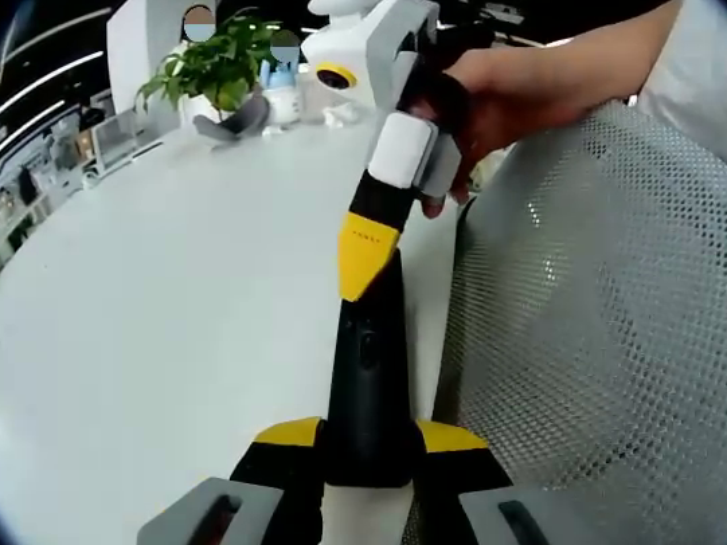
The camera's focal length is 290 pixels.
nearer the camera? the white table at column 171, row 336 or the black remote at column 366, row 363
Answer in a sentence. Depth-wise, of the white table at column 171, row 336 and the black remote at column 366, row 363, the nearer is the black remote.
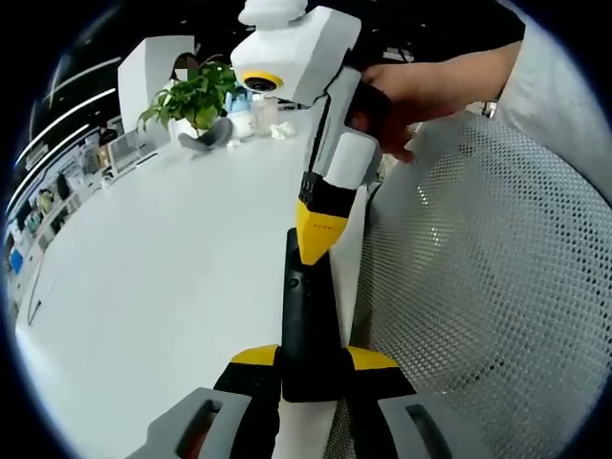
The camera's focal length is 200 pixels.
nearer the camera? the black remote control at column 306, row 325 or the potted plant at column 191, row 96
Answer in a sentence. Depth-wise, of the black remote control at column 306, row 325 and the potted plant at column 191, row 96, the nearer is the black remote control.
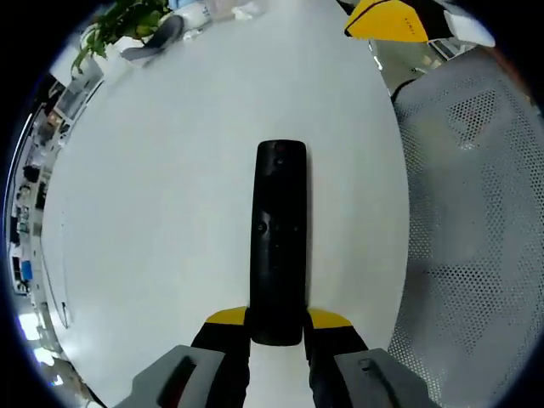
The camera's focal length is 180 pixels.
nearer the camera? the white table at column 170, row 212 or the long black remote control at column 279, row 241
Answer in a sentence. Depth-wise, of the white table at column 170, row 212 and the long black remote control at column 279, row 241, the nearer is the long black remote control.
